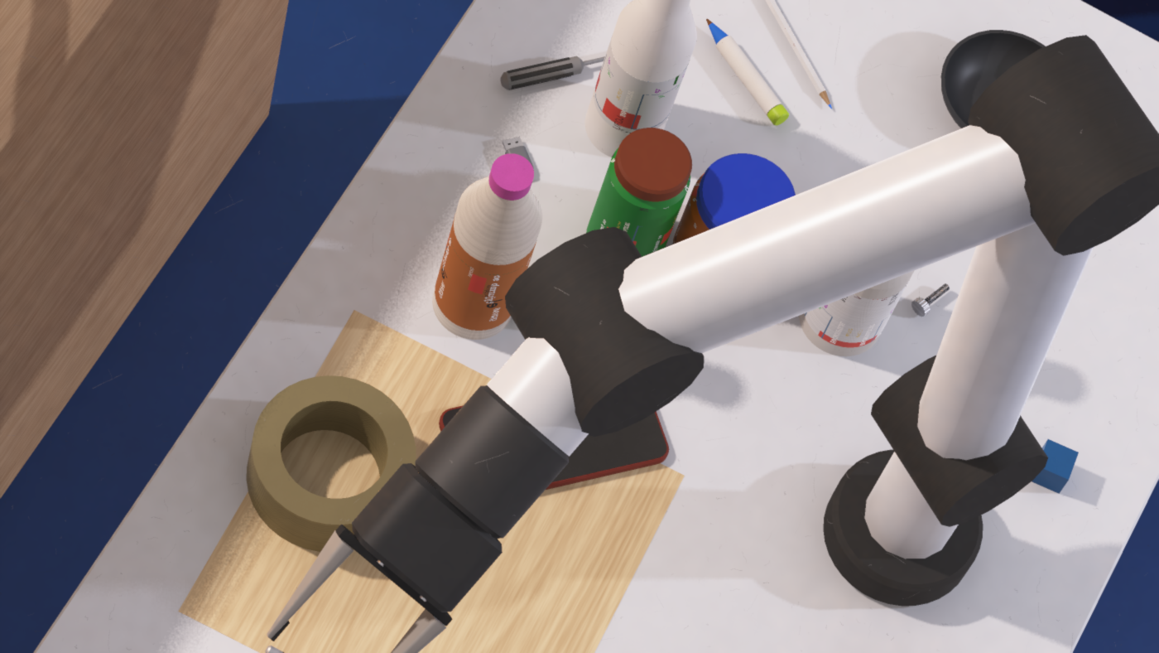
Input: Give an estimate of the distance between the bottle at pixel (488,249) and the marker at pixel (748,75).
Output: 0.35m
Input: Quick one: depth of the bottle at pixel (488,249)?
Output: 2.45m
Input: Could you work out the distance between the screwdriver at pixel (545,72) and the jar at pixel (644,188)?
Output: 0.20m
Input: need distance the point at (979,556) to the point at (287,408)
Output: 0.52m
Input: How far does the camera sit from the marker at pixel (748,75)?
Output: 2.70m
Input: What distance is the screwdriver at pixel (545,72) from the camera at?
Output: 2.67m
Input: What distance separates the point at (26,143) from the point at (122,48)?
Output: 0.16m
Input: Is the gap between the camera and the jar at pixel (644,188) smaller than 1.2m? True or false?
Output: false
